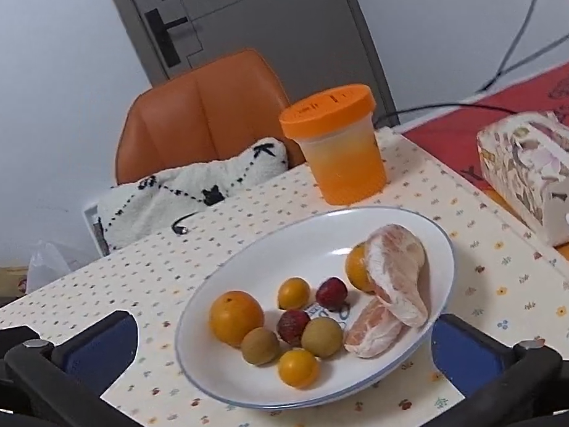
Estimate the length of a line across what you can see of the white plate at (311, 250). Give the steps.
Real size ≈ 20.0 cm
Edges: (180, 367), (453, 254)
Apparent size = √((453 − 180)² + (367 − 254)²) = 295 px
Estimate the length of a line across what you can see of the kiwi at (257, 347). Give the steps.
Real size ≈ 2.7 cm
Edges: (243, 355), (277, 338)
Apparent size = √((277 − 243)² + (355 − 338)²) = 38 px
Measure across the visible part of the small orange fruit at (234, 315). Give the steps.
Real size ≈ 4.1 cm
Edges: (214, 335), (254, 298)
Apparent size = √((254 − 214)² + (335 − 298)²) = 54 px
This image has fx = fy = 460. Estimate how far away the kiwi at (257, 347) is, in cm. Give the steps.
Depth = focal length × real size ÷ apparent size = 460 × 2.7 ÷ 38 = 32.7 cm
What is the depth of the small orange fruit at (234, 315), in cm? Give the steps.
Depth = focal length × real size ÷ apparent size = 460 × 4.1 ÷ 54 = 34.9 cm
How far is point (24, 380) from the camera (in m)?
0.070
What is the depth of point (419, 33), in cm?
141.7
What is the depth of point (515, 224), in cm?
34.0
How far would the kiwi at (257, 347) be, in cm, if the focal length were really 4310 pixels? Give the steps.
Depth = focal length × real size ÷ apparent size = 4310 × 2.7 ÷ 38 = 306.2 cm
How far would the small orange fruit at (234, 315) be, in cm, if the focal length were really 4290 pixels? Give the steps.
Depth = focal length × real size ÷ apparent size = 4290 × 4.1 ÷ 54 = 325.7 cm
